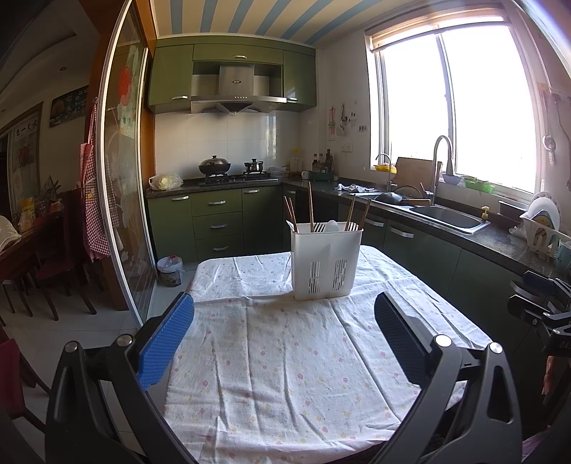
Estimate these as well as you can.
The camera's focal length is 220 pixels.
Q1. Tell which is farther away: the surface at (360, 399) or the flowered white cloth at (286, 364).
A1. The flowered white cloth at (286, 364)

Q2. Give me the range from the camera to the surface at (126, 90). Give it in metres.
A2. 0.950 m

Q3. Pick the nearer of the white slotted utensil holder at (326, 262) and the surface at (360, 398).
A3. The surface at (360, 398)

